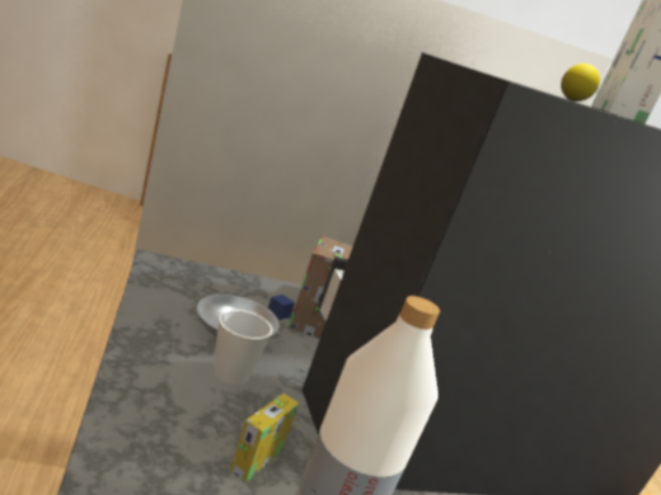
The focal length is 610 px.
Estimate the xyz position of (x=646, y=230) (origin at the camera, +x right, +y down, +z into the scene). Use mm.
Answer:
(344, -17, 693)

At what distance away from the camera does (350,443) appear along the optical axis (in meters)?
0.54

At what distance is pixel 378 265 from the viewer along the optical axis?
74.9 centimetres

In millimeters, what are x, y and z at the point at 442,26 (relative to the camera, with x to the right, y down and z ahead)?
(212, -420, 1216)

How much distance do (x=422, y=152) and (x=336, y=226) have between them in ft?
2.13

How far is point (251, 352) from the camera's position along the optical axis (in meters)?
0.85

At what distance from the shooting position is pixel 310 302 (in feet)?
3.48

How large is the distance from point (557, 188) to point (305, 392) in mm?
460

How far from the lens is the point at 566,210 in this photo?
0.65 metres

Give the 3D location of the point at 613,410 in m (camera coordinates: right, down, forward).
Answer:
(0.369, 0.215, 0.807)

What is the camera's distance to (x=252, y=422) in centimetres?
67.8

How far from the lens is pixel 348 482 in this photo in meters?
0.54

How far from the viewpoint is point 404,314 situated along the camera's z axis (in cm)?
52.6

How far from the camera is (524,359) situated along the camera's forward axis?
0.73m

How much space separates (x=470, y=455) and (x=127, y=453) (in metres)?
0.43
